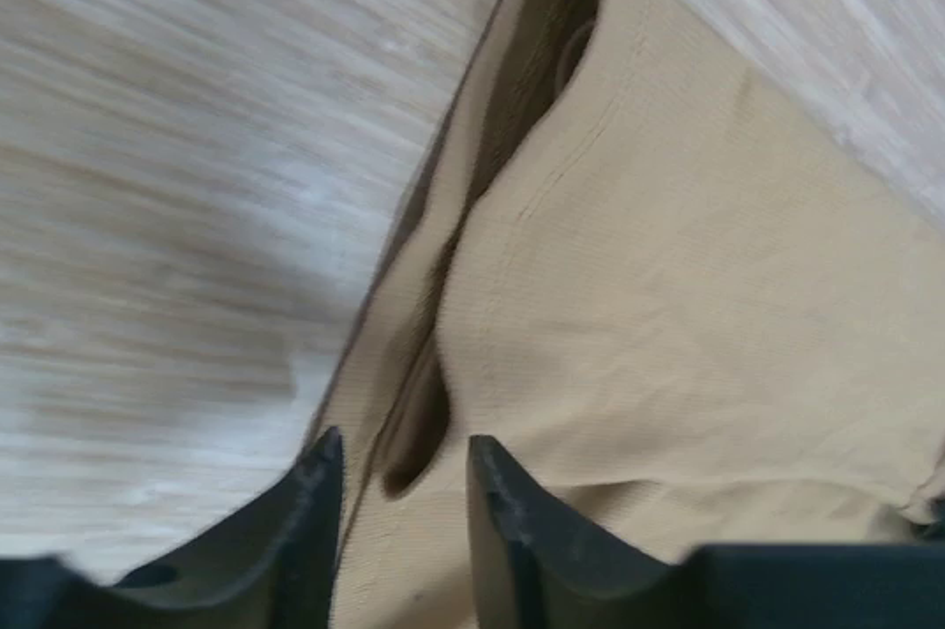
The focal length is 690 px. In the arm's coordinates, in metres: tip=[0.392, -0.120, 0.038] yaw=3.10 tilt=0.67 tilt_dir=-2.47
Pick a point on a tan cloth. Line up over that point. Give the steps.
Tan cloth: at (718, 339)
Going straight down, the gripper lands at: (362, 400)
Offset right in the picture ≈ 0.128 m
Offset up in the picture ≈ -0.012 m (measured parallel to the ground, though from here the point appears above the landing spot)
Picture right, in the arm's axes = (cos(yaw), sin(yaw)) = (cos(3.10), sin(3.10)) = (-0.999, 0.042)
Picture up, in the arm's axes = (-sin(yaw), cos(yaw)) = (-0.042, -0.999)
Move = offset right × picture right + offset up × picture up = 0.128 × (-0.999, 0.042) + (-0.012) × (-0.042, -0.999) = (-0.127, 0.017) m
Goal = tip + move = (0.392, -0.120) + (-0.127, 0.017) = (0.265, -0.103) m
Length of the move = √((-0.127)² + 0.017²) = 0.128 m
Lined up already (within 0.02 m)? 0.128 ≥ 0.02, so no
